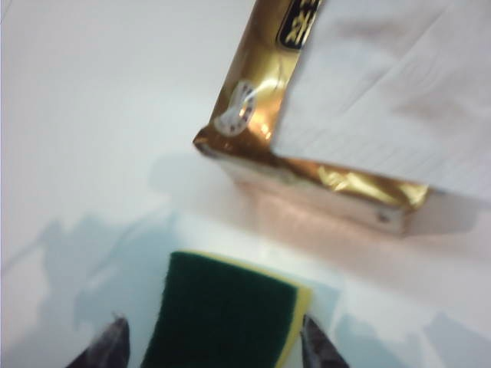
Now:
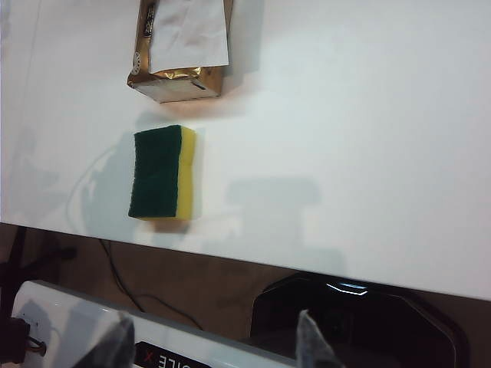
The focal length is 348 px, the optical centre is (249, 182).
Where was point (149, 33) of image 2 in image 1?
[301, 44]
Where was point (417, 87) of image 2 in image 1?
out of view
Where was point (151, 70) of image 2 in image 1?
[279, 146]
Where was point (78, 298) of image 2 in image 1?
out of view
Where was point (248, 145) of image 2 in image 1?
out of view
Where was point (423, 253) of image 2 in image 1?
out of view
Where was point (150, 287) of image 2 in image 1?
hidden
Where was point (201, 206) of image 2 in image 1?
out of view
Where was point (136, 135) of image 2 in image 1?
[175, 257]
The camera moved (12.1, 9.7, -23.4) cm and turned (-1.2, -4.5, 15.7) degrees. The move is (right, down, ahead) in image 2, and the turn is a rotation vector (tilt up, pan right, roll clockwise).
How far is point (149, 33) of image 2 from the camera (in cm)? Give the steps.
Match in image 1: (301, 44)
Lens distortion: small
With the camera's turn undone = (301, 44) rotated by (1.2, 4.5, -15.7) degrees = (288, 21)
Disparity in x = 288 - 149 = 139 px
Pixels from centre = 288 - 249 = 39 px
Depth = (focal length * move right - pixels from centre * move ahead) / disparity = (348 * 12.1 - 39 * (-23.4)) / 139 = (4210.8 - (-912.6)) / 139 = 5123.4 / 139 = 36.9 cm
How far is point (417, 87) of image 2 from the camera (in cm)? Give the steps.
Match in image 1: out of view, so can't triangulate
Depth by eye: about 28.6 cm
